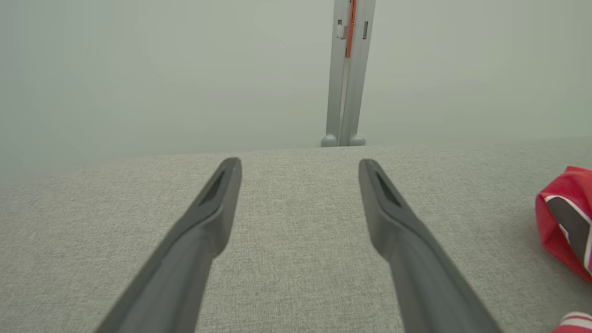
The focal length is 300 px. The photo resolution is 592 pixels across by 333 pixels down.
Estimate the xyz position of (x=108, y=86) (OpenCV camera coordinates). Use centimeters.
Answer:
(-39.7, -16.9, 59.5)

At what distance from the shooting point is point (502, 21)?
604mm

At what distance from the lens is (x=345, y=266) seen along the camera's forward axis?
226 mm

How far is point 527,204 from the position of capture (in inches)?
11.60

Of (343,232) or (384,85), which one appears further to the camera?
(384,85)

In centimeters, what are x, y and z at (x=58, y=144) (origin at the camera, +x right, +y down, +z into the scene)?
(-55.0, -4.9, 64.8)

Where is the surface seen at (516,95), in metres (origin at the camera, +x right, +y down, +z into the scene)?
(0.535, -0.174, 0.702)

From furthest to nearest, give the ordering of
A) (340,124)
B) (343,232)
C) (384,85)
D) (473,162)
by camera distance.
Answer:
(340,124) → (384,85) → (473,162) → (343,232)

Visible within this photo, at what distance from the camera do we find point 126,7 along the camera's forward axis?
522 mm

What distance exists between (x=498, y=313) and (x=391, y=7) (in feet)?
1.839

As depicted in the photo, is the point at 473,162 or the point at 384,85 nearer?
the point at 473,162

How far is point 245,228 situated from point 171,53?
1.554ft

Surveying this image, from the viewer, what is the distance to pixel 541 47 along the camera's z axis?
64.4cm

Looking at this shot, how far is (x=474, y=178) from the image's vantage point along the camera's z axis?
337mm

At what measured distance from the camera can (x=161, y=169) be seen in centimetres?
34.7

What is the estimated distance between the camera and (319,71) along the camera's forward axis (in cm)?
63.0

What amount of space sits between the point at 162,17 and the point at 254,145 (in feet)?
1.081

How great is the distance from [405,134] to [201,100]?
0.496 metres

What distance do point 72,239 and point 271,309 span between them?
0.188 metres

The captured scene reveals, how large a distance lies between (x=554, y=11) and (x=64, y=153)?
1147 millimetres

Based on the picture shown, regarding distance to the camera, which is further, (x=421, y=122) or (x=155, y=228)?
(x=421, y=122)

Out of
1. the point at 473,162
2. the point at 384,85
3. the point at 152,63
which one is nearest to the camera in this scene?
the point at 473,162

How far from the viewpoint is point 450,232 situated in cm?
25.9
